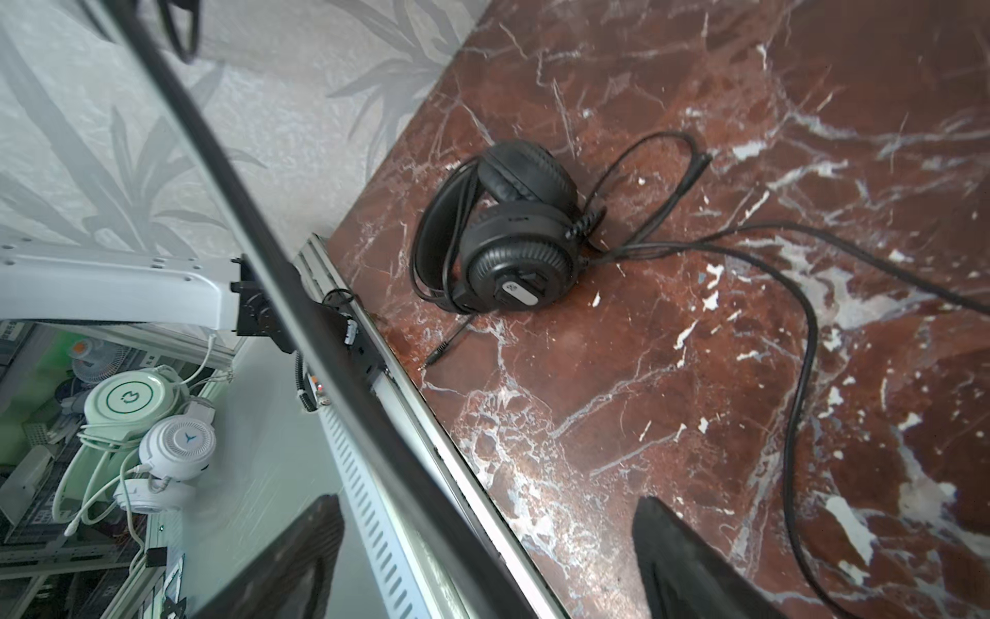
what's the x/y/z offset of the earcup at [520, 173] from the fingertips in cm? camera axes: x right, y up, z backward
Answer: (3.2, 15.6, -18.9)
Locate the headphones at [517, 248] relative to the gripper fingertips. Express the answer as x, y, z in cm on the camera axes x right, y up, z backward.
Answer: (2.7, 9.5, -16.8)
